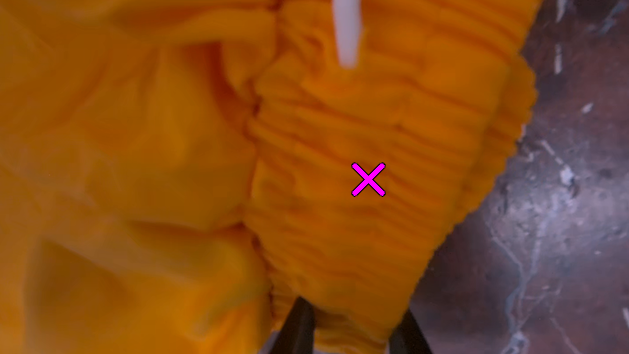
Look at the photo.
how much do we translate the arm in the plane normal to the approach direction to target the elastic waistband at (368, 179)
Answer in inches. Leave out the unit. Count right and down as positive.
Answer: 0.2, -1.9
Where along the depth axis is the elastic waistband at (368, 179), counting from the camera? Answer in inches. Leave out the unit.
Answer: 2.9
